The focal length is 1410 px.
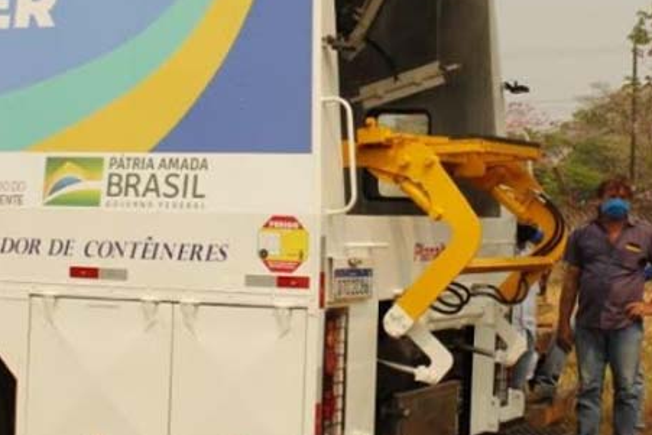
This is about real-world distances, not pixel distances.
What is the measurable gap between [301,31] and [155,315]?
128 centimetres

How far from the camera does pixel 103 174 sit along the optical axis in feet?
19.1

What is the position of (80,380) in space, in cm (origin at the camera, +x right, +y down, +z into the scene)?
(-98, 65, 580)

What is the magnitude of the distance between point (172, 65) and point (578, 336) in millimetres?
3484

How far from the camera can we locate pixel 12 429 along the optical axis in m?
6.24

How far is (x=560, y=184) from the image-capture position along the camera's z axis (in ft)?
27.1

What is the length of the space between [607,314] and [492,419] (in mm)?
1132

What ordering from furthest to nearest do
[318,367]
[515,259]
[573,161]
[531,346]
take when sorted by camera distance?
[573,161]
[531,346]
[515,259]
[318,367]

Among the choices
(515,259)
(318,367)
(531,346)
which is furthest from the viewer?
(531,346)

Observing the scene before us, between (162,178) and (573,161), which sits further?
(573,161)

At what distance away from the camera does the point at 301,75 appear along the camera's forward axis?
5.57 metres

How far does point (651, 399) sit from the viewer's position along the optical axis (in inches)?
398

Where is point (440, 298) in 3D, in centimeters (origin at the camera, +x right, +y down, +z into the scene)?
(54, 38, 663)

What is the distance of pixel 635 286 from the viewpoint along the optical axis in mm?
8037

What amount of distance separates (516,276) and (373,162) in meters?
1.41

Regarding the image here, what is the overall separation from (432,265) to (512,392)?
6.38ft

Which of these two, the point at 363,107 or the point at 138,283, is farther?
the point at 363,107

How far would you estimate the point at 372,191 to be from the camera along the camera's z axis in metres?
6.68

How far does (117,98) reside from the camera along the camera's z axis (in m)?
5.83

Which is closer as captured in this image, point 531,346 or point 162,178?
point 162,178

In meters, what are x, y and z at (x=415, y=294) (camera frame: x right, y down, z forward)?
(0.38, 0.32, 5.97)

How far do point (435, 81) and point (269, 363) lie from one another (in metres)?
2.22

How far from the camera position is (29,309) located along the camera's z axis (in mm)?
5915
